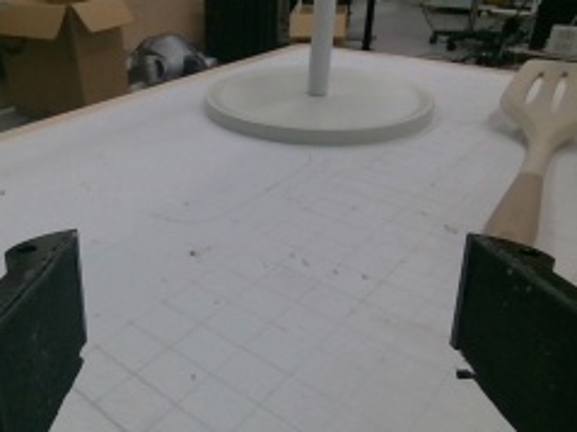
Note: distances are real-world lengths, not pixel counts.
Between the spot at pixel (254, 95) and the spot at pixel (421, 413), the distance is 0.362 meters.
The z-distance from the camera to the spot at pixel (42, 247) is 0.087 meters.
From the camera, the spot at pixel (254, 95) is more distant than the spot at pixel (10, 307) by 0.426 meters.
